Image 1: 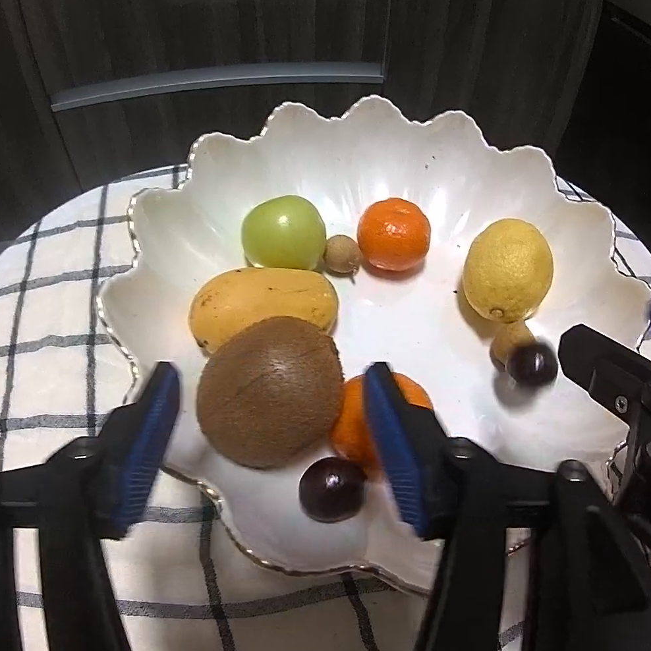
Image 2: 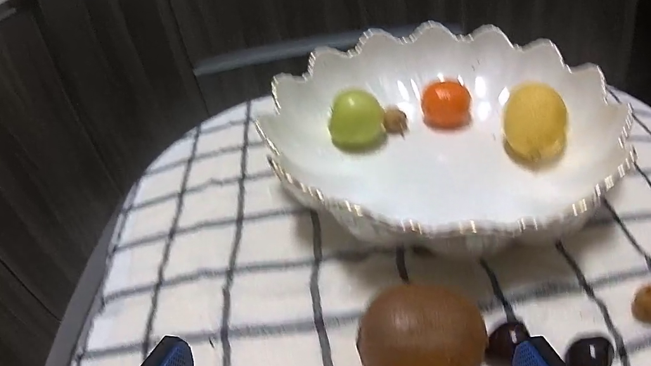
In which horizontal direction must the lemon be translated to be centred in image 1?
Left.
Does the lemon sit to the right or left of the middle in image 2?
Right.
